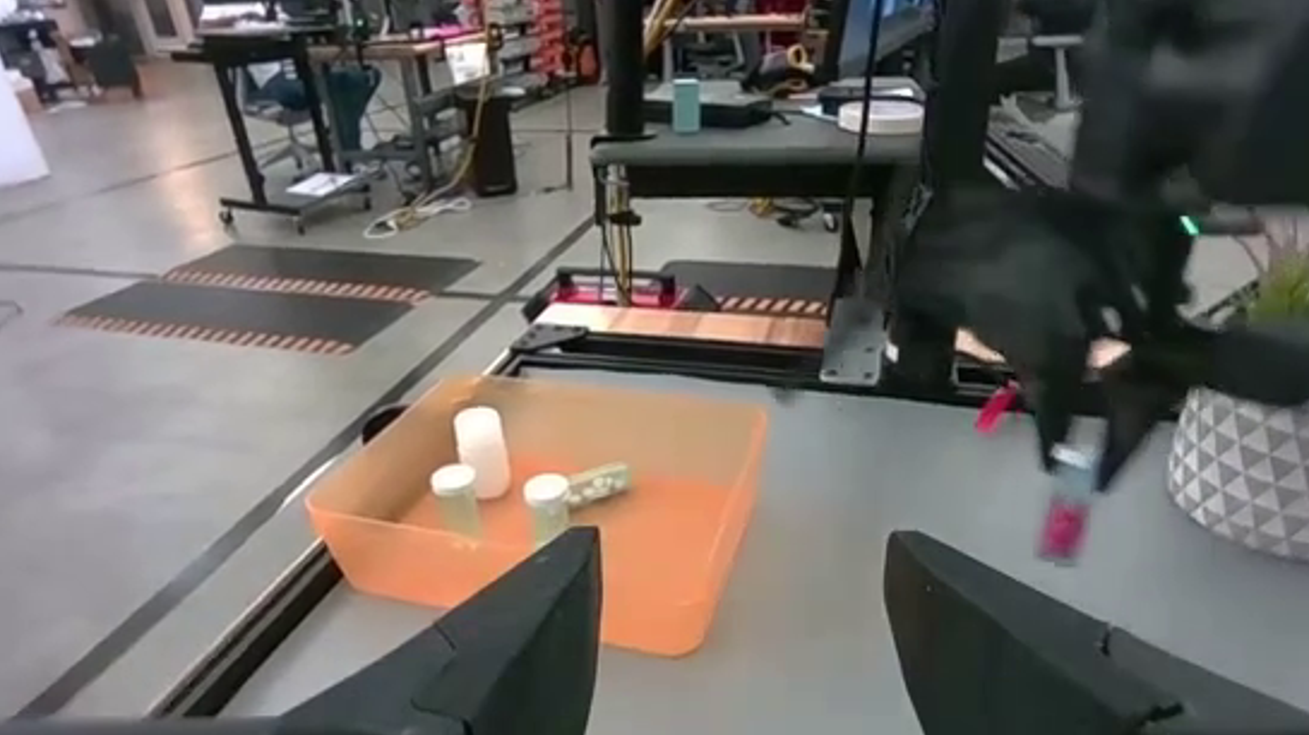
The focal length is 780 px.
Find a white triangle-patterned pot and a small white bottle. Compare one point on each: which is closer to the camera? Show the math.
White triangle-patterned pot: pixel (1298, 479), depth ~ 45.8 cm
Small white bottle: pixel (481, 428), depth ~ 54.9 cm
Comparison: 45.8 < 54.9
Closer to the camera: white triangle-patterned pot
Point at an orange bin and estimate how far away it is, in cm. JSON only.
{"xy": [688, 443], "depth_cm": 56.3}
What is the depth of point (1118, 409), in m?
0.366
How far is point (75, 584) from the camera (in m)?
1.738
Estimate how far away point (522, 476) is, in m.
0.587
